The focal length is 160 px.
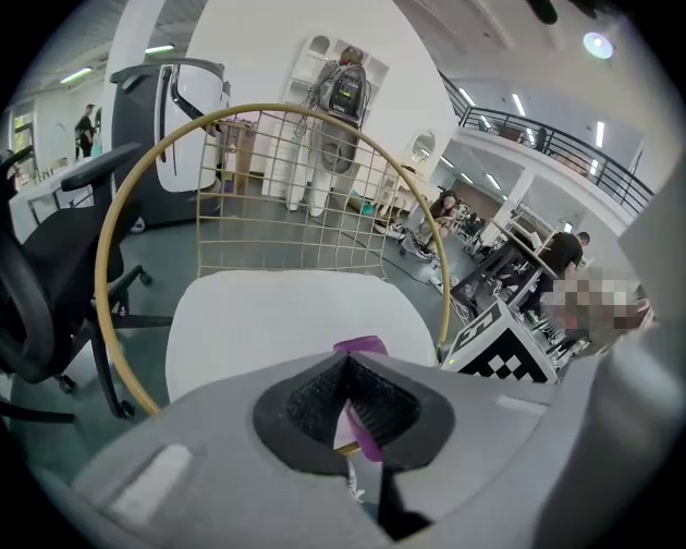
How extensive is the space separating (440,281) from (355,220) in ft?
3.70

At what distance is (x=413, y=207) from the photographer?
273.0 cm

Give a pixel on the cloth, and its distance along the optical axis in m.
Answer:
(362,346), 0.198 m

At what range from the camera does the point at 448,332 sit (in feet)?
3.28

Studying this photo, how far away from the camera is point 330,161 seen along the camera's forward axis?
3.984 ft

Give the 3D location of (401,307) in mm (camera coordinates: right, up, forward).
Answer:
(123, -70, 333)

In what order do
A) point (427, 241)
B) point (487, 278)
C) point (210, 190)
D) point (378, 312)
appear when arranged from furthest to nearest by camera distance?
1. point (427, 241)
2. point (487, 278)
3. point (210, 190)
4. point (378, 312)

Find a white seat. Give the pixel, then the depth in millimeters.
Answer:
(266, 322), 221 millimeters

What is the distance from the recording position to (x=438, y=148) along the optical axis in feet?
7.11

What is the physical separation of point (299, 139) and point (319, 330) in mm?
1719

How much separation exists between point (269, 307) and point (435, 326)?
3.637ft

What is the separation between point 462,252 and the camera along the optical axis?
9.306 ft

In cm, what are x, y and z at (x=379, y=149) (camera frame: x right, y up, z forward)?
(7.8, 26.9, 29.9)

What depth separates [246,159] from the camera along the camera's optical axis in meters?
1.41

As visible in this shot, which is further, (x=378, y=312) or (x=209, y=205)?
(x=209, y=205)

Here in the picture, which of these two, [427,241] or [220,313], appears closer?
[220,313]

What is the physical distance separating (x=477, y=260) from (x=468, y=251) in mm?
269

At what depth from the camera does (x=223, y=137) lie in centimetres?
96.1

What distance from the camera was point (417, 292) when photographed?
122.8cm
